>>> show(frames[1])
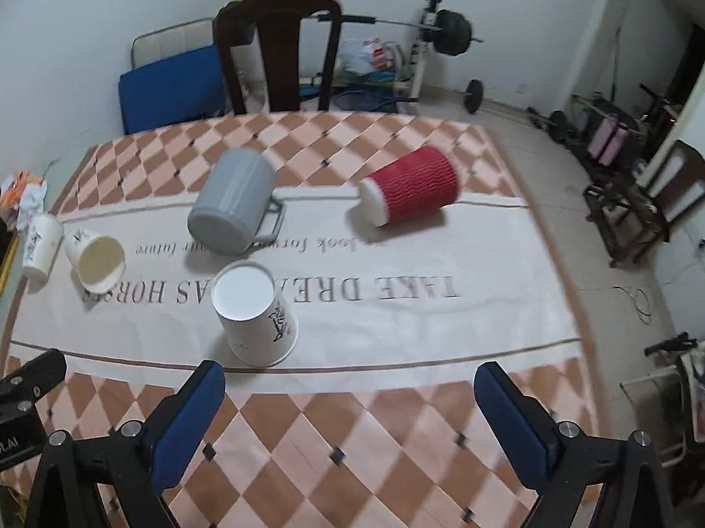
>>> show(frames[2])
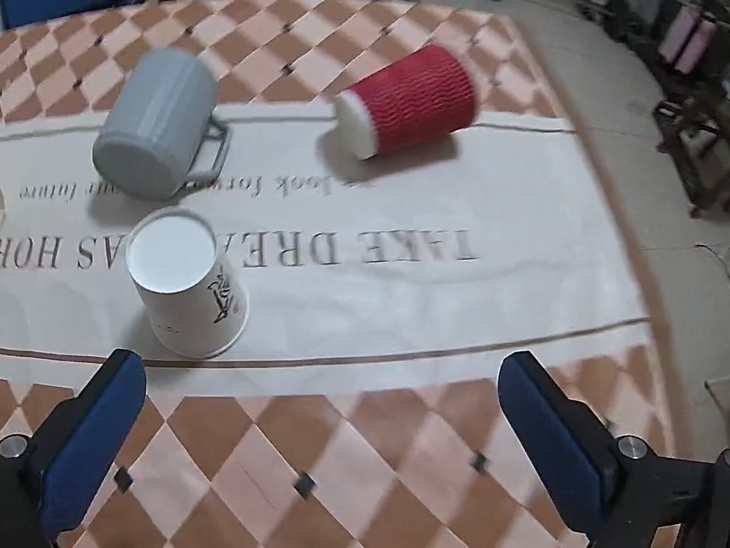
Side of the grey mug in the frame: left.
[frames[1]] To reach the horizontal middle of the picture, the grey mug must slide right.
